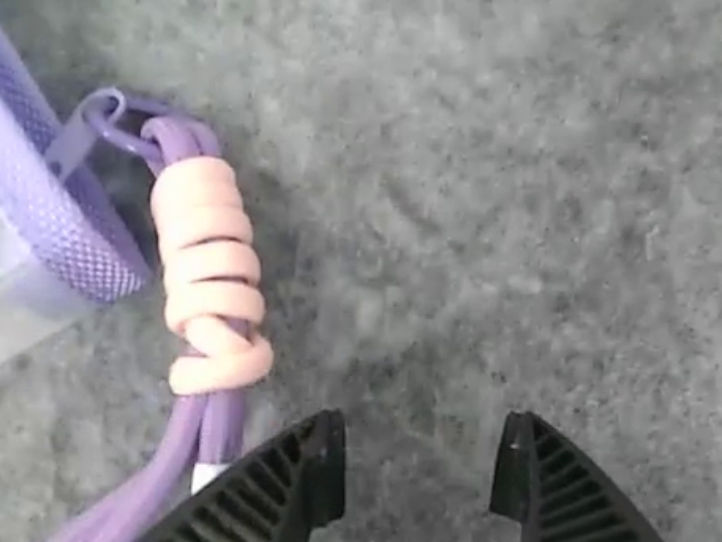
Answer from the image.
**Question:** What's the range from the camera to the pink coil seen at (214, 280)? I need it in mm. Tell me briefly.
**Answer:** The estimated depth of the pink coil seen at (214, 280) from the camera is 119 millimetres.

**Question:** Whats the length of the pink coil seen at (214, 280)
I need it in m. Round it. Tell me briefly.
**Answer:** Along its longest axis, the pink coil seen at (214, 280) measures 0.04 metres.

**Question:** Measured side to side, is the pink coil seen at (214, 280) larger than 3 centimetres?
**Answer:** No.

